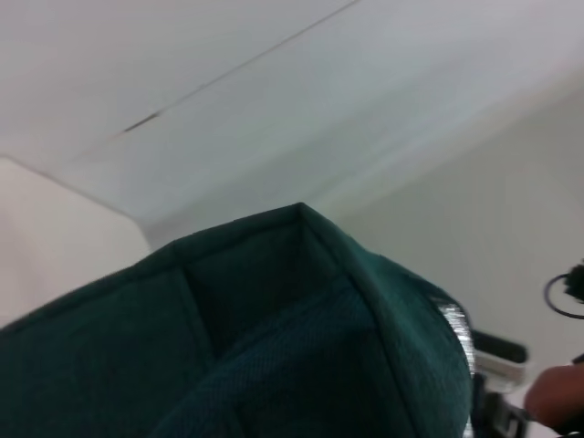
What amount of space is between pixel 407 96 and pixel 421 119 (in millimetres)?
153

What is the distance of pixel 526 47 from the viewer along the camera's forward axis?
0.951m

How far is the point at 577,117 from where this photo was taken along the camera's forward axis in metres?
1.350

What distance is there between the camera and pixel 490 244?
54.00 inches

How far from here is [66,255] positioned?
0.571 m

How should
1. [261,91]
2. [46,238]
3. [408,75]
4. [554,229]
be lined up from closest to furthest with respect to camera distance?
[46,238] → [261,91] → [408,75] → [554,229]

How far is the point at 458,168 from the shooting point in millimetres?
1408

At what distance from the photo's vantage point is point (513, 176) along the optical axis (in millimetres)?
1373

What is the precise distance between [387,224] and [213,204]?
2.041 ft

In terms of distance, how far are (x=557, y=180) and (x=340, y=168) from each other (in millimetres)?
601

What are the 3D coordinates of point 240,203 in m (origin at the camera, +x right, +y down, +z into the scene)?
(-0.083, -0.033, 1.004)

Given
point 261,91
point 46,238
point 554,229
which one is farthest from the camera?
point 554,229

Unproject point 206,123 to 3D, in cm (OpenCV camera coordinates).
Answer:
(-9.6, -11.8, 67.3)

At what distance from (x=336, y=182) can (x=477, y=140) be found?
43.4cm

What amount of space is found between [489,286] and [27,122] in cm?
115.0

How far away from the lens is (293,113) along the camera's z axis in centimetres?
75.8

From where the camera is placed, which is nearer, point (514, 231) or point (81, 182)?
point (81, 182)

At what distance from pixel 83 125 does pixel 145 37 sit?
0.418ft

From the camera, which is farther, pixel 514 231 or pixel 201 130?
pixel 514 231

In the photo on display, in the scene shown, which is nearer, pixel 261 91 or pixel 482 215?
pixel 261 91

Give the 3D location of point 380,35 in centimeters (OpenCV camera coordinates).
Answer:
(11.3, -22.2, 66.7)

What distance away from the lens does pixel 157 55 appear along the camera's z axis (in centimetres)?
50.8

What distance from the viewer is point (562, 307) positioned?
1.309m
